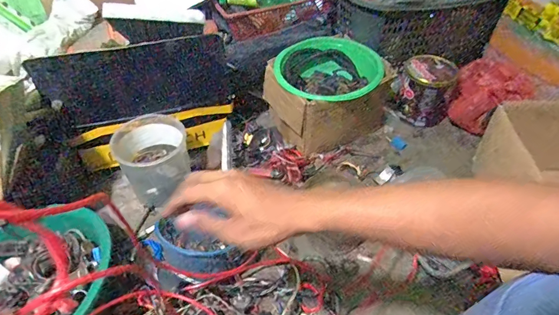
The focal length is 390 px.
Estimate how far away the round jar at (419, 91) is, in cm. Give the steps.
Opposite edges: (433, 55), (412, 125)
True span ≈ 20.4 cm
Span in the image = √((433 - 412)² + (125 - 55)²) = 73 px
Distance from the camera = focal length × true span / span in the image = 390 × 20.4 / 73 = 109.0 cm
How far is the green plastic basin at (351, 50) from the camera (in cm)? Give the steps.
Opposite edges: (273, 69), (384, 69)
True span ≈ 29.5 cm
Span in the image = 384 - 273 = 111 px
Distance from the camera = focal length × true span / span in the image = 390 × 29.5 / 111 = 103.6 cm
